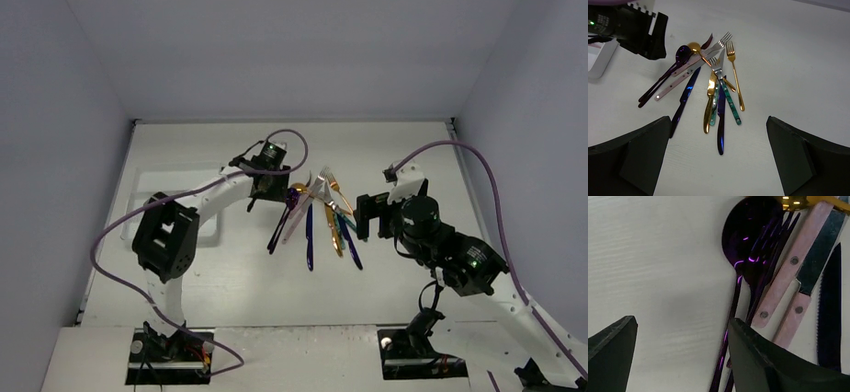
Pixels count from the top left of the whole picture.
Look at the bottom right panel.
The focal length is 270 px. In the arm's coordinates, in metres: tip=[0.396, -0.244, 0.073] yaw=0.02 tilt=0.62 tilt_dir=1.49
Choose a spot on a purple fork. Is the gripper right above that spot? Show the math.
Purple fork: at (775, 237)
Where the gripper would land: (679, 297)
Error right in the image ≈ 0.063 m
Error up in the image ≈ 0.046 m
Image right, in the arm's axes = (cos(yaw), sin(yaw)) = (cos(0.02), sin(0.02)) = (1.000, 0.020)
Image up, in the arm's axes = (-sin(yaw), cos(yaw)) = (-0.020, 1.000)
Move = error right × image right + error up × image up = 0.063 × (1.000, 0.020) + 0.046 × (-0.020, 1.000) = (0.062, 0.047) m
New position = tip + move = (0.396, -0.244) + (0.062, 0.047) = (0.458, -0.197) m
Length of the move = √(0.062² + 0.047²) = 0.078 m
Lined up (within 0.02 m)? 0.078 ≥ 0.02, so no
